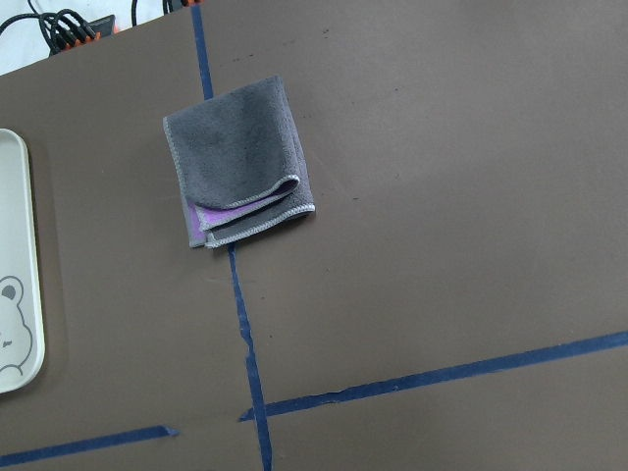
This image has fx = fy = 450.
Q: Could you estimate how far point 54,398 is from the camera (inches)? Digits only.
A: 16.3
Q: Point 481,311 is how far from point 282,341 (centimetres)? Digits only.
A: 16.2
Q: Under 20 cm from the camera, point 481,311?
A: no
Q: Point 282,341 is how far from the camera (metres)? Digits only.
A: 0.381
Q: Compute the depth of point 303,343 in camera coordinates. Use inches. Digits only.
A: 14.8
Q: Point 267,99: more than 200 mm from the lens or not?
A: yes
